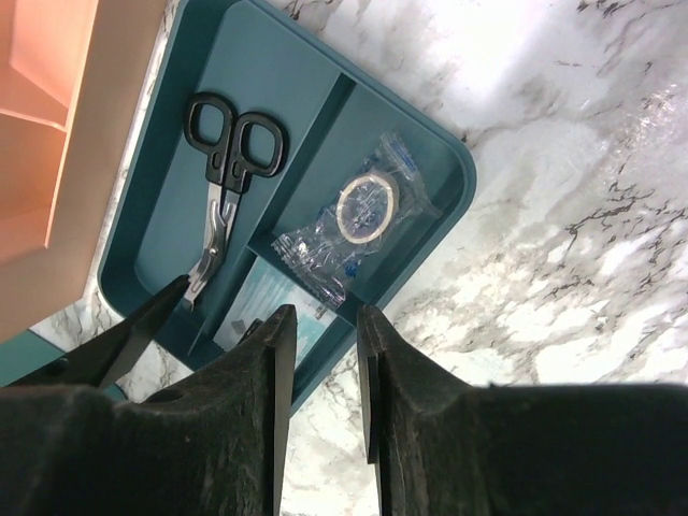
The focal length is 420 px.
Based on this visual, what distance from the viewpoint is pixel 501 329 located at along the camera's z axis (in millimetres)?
228

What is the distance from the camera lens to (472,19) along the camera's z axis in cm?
17.7

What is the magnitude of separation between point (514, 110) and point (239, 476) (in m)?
0.181

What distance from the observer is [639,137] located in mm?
174

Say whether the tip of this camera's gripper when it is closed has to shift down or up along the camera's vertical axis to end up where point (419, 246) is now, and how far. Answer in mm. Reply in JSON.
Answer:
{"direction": "up", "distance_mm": 25}

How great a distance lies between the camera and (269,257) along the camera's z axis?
0.234 meters

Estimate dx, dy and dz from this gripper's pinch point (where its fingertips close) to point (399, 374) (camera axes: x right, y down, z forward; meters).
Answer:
(0.017, 0.005, -0.065)

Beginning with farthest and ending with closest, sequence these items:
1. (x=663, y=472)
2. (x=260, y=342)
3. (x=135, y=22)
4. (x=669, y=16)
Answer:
(x=135, y=22)
(x=669, y=16)
(x=260, y=342)
(x=663, y=472)

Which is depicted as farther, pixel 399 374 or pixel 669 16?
pixel 669 16

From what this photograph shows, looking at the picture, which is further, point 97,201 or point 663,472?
point 97,201

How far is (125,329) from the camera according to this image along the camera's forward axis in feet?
0.695

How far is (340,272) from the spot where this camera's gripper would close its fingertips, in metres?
0.081

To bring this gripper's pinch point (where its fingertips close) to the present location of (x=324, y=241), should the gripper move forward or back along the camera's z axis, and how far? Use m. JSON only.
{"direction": "forward", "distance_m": 0.080}

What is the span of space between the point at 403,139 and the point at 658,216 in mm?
118

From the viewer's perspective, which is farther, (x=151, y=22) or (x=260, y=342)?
(x=151, y=22)

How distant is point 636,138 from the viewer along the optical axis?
0.175 meters

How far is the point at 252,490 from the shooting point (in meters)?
0.074

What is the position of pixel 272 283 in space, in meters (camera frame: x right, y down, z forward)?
(-0.045, 0.014, 0.257)

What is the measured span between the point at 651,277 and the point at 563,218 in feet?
0.160

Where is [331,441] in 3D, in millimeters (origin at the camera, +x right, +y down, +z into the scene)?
(-10, 131, 304)

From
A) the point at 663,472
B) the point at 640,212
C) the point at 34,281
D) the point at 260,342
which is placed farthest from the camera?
the point at 34,281

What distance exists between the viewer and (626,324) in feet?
0.674

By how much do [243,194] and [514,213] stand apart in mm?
147

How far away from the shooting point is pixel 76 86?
0.204 m

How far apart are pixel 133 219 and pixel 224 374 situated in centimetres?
20.8

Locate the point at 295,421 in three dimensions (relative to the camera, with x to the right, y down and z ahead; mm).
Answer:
(-37, 118, 308)
